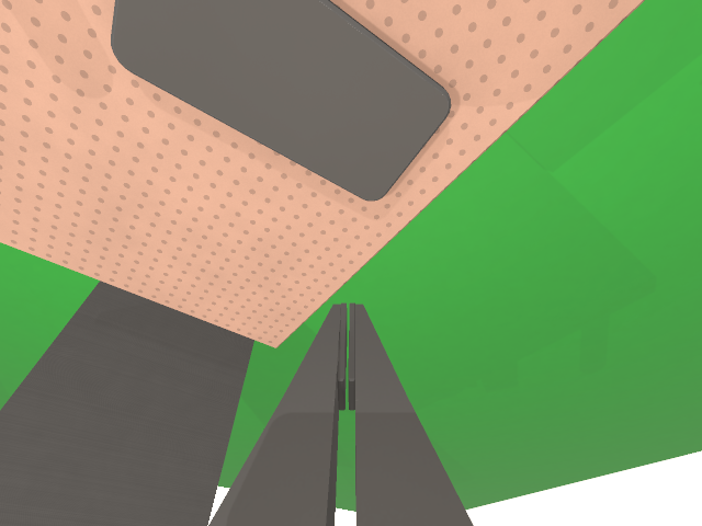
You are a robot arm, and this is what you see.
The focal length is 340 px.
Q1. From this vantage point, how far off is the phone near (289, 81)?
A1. About 0.16 m

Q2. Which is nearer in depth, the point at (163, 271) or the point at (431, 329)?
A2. The point at (163, 271)

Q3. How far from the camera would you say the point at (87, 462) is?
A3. About 0.85 m

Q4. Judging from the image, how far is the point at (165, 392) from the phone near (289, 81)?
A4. About 1.15 m

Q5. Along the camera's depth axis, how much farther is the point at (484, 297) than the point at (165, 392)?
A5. About 0.55 m

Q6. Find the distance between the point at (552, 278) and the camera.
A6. About 1.51 m

